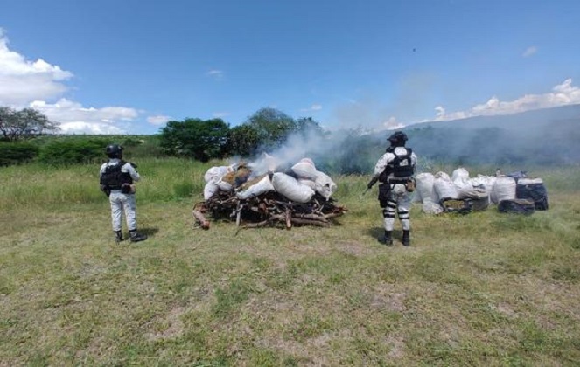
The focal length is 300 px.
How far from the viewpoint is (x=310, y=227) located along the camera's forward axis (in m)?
6.25

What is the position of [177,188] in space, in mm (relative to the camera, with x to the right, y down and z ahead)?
(-3762, 160, 10094)

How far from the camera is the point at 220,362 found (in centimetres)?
245

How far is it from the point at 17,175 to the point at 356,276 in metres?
17.8

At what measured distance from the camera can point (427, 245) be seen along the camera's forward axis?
16.5 ft

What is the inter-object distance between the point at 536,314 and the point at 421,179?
484 cm

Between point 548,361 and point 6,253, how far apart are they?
7.11 meters

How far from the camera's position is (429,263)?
4.22m

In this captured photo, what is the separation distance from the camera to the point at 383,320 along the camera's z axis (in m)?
2.98

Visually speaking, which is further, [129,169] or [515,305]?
[129,169]

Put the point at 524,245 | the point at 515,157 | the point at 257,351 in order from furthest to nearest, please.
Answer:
the point at 515,157
the point at 524,245
the point at 257,351

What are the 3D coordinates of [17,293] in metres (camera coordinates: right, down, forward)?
(-3.24, 1.31, 3.61)

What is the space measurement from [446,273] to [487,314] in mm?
889

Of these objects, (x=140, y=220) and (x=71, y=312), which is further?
(x=140, y=220)

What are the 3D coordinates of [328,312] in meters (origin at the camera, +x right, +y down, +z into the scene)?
(0.40, 1.34, 3.14)

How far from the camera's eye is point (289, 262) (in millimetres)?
4395

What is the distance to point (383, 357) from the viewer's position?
2.48 meters

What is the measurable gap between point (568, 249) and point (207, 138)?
36.3 meters

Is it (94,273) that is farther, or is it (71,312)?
(94,273)

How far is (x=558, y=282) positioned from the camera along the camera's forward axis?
367cm

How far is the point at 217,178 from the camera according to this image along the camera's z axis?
292 inches

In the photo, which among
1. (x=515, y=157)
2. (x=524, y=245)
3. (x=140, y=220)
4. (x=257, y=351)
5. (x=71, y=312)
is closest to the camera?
(x=257, y=351)

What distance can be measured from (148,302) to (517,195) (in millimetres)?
7750
